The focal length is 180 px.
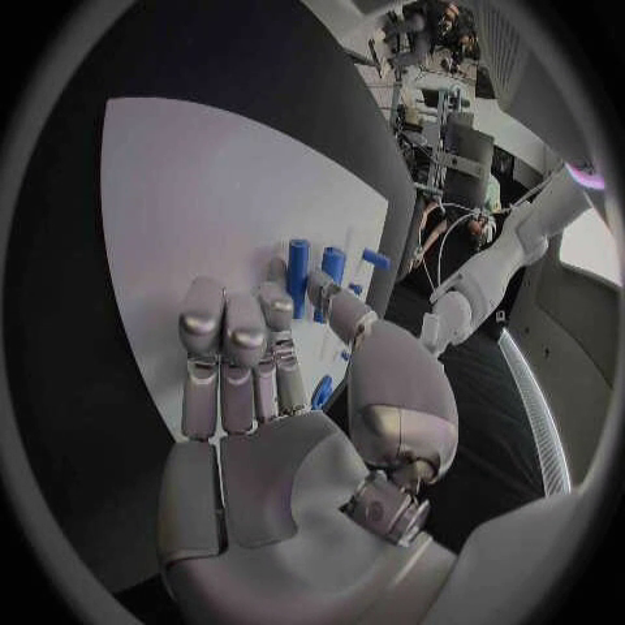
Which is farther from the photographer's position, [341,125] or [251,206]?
[341,125]

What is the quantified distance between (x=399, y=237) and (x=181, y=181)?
1.824ft

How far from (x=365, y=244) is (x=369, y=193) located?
0.215 feet

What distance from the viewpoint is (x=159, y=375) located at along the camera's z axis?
0.290ft

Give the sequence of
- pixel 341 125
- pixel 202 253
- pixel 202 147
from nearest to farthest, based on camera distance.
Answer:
pixel 202 147
pixel 202 253
pixel 341 125

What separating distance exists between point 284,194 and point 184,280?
86 mm

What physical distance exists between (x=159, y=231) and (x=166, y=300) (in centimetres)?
3.2

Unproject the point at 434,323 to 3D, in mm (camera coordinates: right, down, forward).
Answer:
(258, 19, 303)

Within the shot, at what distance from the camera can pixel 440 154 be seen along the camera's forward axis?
0.774 meters

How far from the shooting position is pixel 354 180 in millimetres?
187

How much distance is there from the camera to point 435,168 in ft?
2.705

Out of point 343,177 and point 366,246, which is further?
point 366,246

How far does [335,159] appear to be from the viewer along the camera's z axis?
15.2cm

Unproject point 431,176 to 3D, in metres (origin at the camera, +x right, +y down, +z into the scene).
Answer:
(0.831, -0.730, 0.867)

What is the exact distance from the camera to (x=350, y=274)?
251 millimetres

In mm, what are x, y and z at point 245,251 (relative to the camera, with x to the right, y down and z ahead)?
(-43, -33, 114)

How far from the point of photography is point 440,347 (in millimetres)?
310

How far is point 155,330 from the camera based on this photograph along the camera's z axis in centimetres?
8.0

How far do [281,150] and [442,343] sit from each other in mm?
391

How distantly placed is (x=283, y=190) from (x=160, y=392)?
0.484ft

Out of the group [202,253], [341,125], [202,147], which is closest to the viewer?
[202,147]

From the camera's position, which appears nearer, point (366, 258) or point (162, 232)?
point (162, 232)

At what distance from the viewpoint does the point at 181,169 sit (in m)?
0.064
